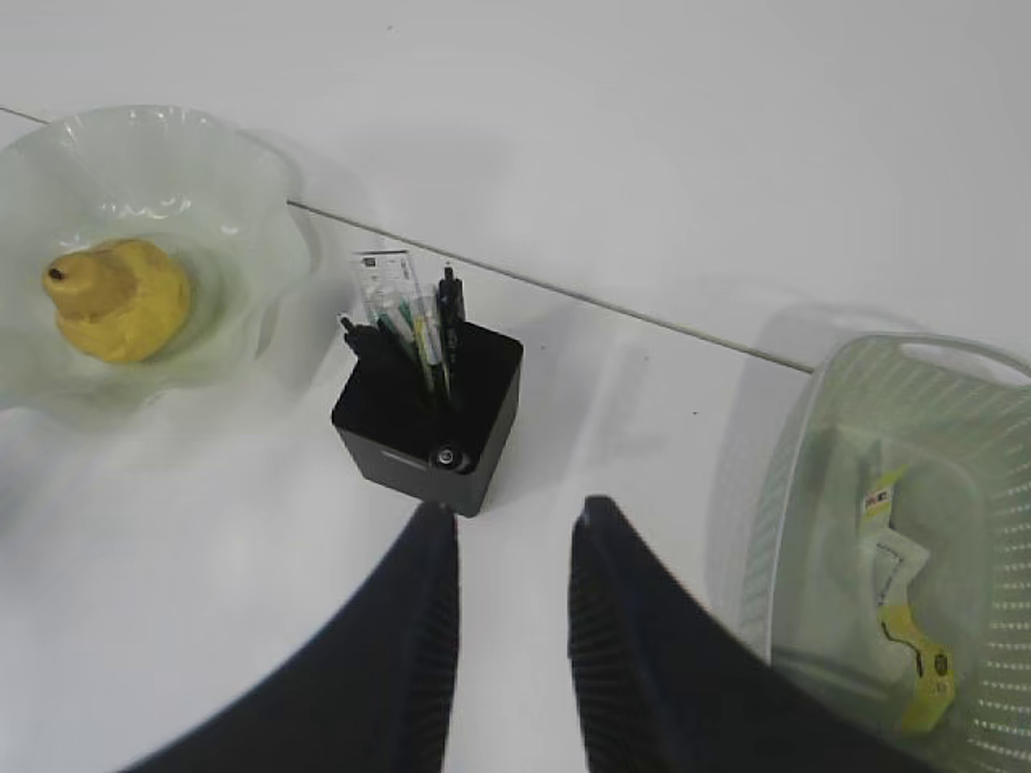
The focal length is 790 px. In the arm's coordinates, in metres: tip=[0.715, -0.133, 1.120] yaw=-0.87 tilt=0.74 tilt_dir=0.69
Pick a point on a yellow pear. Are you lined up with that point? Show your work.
Yellow pear: at (120, 293)
Where the gripper would land if lowered vertically: (496, 585)
Error right in the picture ≈ -0.209 m
Error up in the picture ≈ 0.159 m
Picture right, in the arm's axes = (cos(yaw), sin(yaw)) = (cos(-0.87), sin(-0.87)) = (0.645, -0.764)
Picture up, in the arm's axes = (-sin(yaw), cos(yaw)) = (0.764, 0.645)
Move = error right · picture right + error up · picture up = -0.209 · (0.645, -0.764) + 0.159 · (0.764, 0.645) = (-0.013, 0.262) m
New position = tip + move = (0.715, -0.133) + (-0.013, 0.262) = (0.702, 0.129) m
Length of the move = √((-0.013)² + 0.262²) = 0.262 m
Lined up (within 0.02 m)? 0.262 ≥ 0.02, so no
